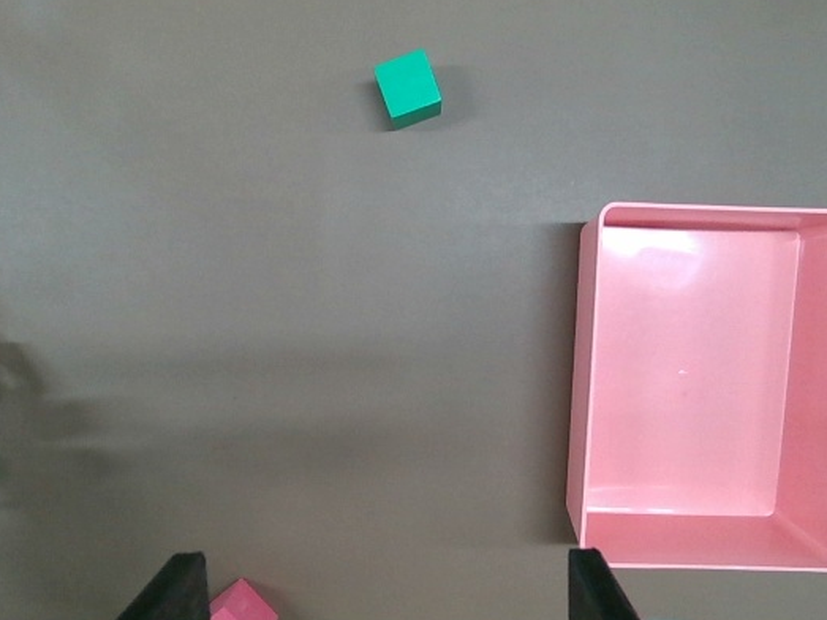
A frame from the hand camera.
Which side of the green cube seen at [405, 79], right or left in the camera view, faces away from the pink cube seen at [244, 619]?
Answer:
right
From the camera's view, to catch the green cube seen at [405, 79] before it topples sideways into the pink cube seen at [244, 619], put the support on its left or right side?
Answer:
left
